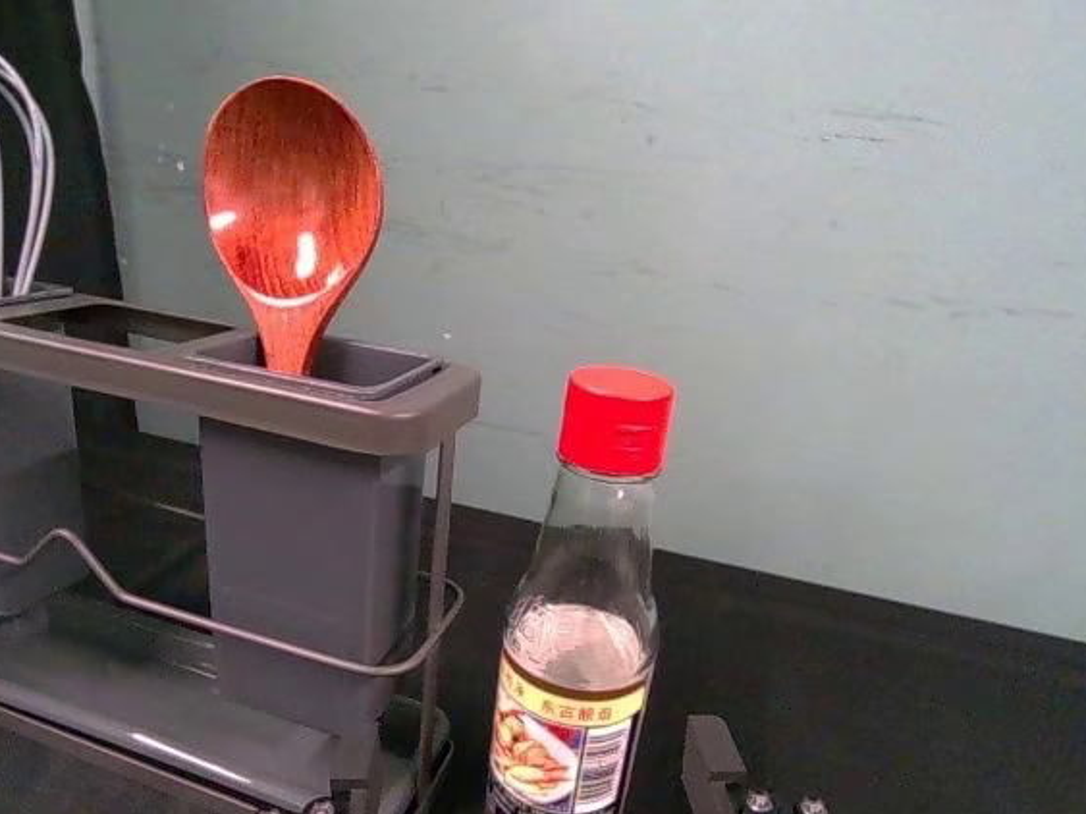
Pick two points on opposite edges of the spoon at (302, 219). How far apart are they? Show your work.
Actual size ≈ 6.9 cm
Edges: (244, 88), (339, 301)
Size in the image = √((339 - 244)² + (301 - 88)²) = 233 px
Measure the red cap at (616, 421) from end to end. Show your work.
Actual size ≈ 2.7 cm
Edges: (565, 412), (667, 430)
Size in the image = √((667 - 565)² + (430 - 412)²) = 104 px
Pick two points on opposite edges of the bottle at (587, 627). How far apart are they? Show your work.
Actual size ≈ 4.4 cm
Edges: (508, 613), (656, 640)
Size in the image = √((656 - 508)² + (640 - 613)²) = 150 px
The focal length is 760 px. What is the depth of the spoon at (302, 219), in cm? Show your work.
Depth = focal length · actual size / size in the image = 760 · 6.9 / 233 = 22.5 cm
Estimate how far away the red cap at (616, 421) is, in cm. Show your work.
Depth = focal length · actual size / size in the image = 760 · 2.7 / 104 = 19.7 cm
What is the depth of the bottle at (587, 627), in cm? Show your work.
Depth = focal length · actual size / size in the image = 760 · 4.4 / 150 = 22.3 cm
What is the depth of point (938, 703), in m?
0.370
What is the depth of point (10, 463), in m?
0.276
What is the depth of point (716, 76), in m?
0.648
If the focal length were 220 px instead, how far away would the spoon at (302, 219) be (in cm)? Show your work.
Depth = focal length · actual size / size in the image = 220 · 6.9 / 233 = 6.5 cm
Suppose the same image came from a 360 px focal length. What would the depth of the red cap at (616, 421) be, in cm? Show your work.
Depth = focal length · actual size / size in the image = 360 · 2.7 / 104 = 9.3 cm
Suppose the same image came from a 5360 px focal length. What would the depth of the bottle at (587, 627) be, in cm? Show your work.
Depth = focal length · actual size / size in the image = 5360 · 4.4 / 150 = 157.2 cm
